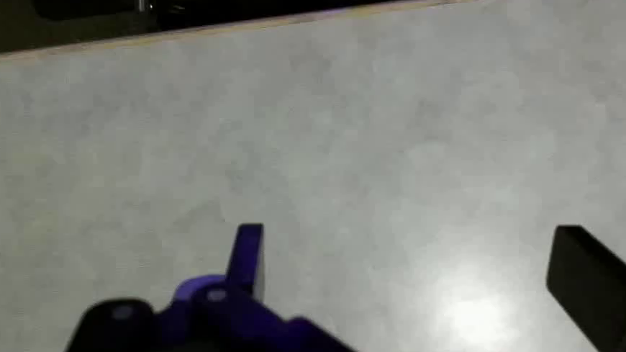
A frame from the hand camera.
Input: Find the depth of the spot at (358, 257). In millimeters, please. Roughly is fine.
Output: 611
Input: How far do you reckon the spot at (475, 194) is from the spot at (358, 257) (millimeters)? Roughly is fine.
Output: 149
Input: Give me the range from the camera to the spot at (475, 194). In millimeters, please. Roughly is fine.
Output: 587
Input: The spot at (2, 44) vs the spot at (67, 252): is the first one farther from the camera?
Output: yes
